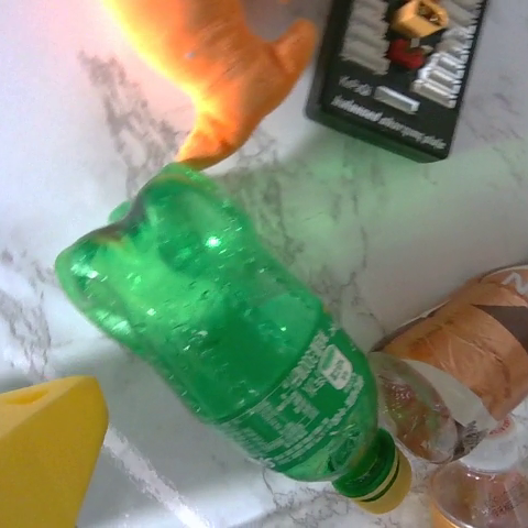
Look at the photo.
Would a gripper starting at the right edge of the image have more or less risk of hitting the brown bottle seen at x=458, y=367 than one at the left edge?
more

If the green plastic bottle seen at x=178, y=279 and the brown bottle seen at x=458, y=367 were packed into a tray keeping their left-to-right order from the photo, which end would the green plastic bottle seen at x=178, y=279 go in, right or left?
left

